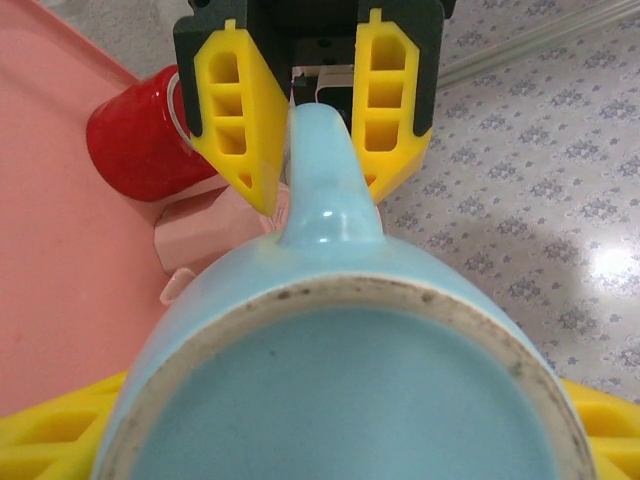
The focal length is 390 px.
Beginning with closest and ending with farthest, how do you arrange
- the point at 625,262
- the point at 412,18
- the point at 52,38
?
the point at 412,18
the point at 52,38
the point at 625,262

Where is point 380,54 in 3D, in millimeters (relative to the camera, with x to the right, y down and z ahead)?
(19, -59, 123)

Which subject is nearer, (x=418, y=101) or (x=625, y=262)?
(x=418, y=101)

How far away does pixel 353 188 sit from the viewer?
0.062 m

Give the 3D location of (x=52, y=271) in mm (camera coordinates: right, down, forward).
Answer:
(-179, 21, 258)

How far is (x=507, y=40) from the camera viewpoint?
0.781 metres

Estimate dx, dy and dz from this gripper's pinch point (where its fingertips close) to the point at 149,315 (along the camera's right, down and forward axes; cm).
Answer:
(-13.9, 2.5, 21.8)

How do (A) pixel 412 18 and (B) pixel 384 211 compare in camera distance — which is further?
(B) pixel 384 211

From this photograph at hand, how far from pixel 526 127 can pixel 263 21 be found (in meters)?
0.744

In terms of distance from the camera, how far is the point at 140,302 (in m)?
0.307

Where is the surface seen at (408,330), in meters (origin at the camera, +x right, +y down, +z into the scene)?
(0.010, 0.010, 0.043)

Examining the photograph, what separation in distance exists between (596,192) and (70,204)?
0.733m

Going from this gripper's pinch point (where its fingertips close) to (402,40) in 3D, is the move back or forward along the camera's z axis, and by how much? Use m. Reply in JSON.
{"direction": "forward", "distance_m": 0.023}

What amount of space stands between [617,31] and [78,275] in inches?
36.56

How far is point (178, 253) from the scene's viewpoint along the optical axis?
0.317m

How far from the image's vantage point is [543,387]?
0.141ft

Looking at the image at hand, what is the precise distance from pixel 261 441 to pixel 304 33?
0.158m

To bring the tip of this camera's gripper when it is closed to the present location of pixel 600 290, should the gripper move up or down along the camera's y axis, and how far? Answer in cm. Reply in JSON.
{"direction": "down", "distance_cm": 4.1}

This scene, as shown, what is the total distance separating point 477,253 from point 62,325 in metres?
0.644

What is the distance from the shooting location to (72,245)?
0.893 ft

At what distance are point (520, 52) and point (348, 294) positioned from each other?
3.043 ft

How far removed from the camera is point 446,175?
799 mm

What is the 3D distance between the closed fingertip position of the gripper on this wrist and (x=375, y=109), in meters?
0.084

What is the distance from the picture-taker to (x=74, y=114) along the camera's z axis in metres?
0.291

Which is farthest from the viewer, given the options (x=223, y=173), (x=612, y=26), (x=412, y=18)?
(x=612, y=26)

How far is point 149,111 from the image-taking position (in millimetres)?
263

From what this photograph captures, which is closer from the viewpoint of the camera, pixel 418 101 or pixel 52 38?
pixel 418 101
